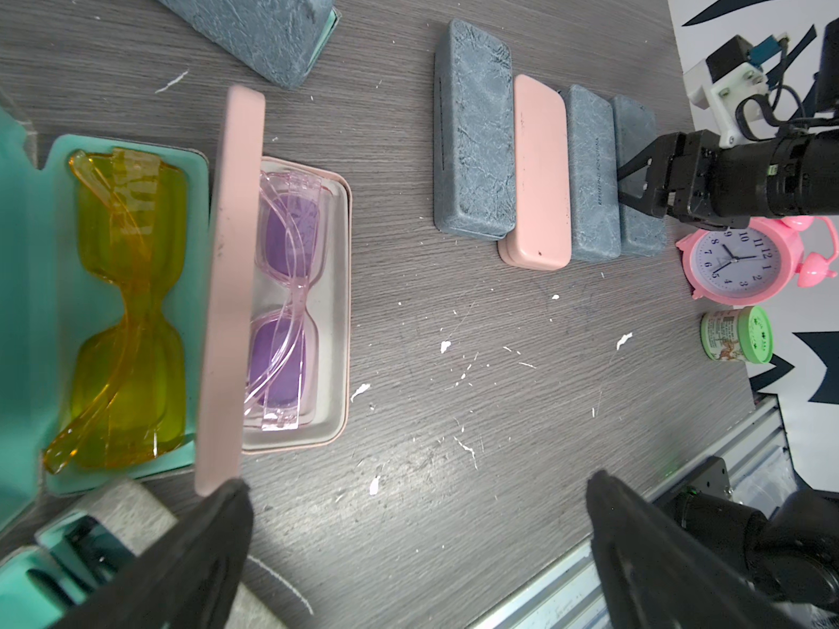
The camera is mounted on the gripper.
In the wrist view, how should the gripper be shifted to sit in line with the upright pink lid at (x=231, y=278)?
Answer: 7.3 centimeters to the left, 3.1 centimeters up.
How far in front of the end effector tip, along its axis, is the upright pink lid at (x=231, y=278)?
Answer: 6.7 centimeters.
